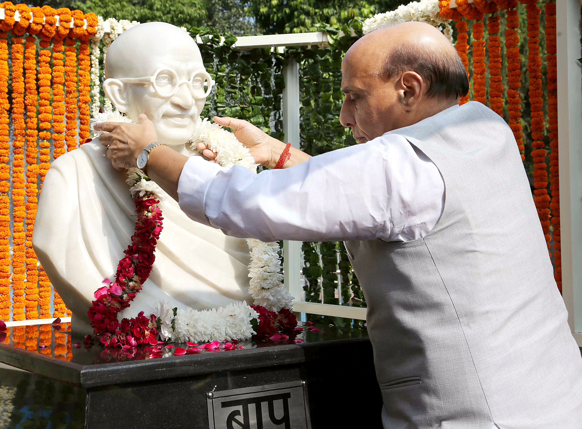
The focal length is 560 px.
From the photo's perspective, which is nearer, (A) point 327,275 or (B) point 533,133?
(B) point 533,133

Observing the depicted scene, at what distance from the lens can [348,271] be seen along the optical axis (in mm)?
4871

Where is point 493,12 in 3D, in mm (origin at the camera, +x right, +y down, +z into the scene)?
(1496, -1499, 4160)

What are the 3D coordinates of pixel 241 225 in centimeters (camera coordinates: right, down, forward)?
(-12, 3, 139)

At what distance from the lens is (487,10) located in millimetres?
4137

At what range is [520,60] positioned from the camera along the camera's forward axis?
4.19 m

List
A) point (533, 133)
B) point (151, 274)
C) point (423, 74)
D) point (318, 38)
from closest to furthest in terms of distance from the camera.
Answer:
point (423, 74), point (151, 274), point (533, 133), point (318, 38)

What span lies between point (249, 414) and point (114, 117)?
1.19 meters

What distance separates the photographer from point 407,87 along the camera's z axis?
5.27 ft

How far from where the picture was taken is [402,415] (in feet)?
4.98

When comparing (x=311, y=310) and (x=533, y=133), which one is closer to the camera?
(x=533, y=133)

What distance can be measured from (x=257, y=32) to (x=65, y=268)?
1496 centimetres

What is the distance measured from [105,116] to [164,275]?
65 centimetres

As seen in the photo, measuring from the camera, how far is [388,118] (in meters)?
1.66

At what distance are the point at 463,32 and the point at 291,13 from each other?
37.5ft

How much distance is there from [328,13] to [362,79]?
13714 millimetres

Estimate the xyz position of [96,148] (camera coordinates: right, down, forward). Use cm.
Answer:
(-77, -26, 224)

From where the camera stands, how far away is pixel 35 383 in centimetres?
213

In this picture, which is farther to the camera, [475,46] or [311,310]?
[311,310]

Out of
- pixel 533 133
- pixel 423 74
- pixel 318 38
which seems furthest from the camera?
pixel 318 38

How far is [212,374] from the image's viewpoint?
5.82ft

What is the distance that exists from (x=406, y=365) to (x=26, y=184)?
4.15 meters

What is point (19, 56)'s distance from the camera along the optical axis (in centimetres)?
464
